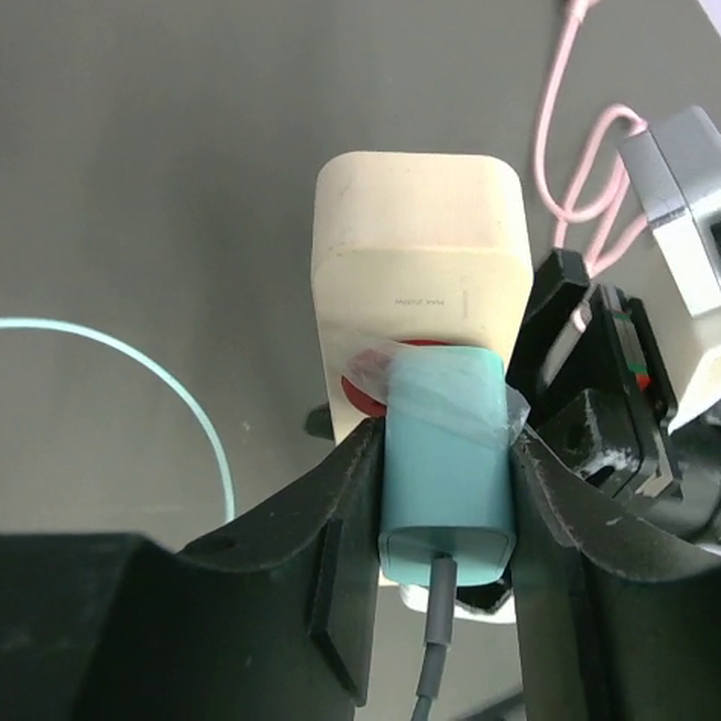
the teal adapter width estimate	26 mm
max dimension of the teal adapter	45 mm
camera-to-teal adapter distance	122 mm
